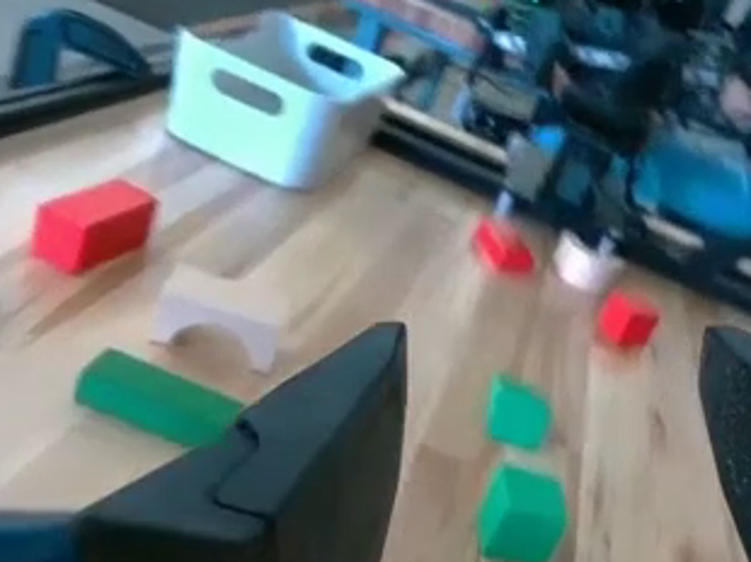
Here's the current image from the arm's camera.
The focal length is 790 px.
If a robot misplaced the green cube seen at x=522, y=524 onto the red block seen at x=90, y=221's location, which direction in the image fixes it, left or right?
right
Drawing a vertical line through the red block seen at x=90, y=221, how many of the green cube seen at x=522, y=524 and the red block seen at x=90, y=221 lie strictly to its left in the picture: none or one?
none
